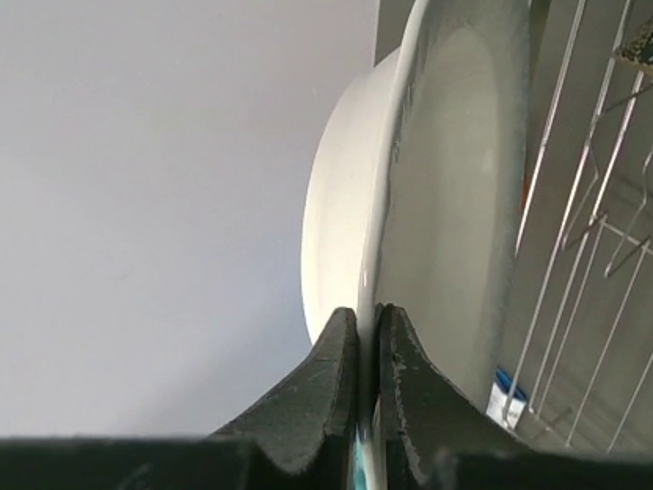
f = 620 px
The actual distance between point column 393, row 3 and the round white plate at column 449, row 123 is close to 35 cm.
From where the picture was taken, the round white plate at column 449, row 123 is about 21 cm away.
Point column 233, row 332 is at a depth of 67 cm.
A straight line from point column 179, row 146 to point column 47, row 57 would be 12 cm long.
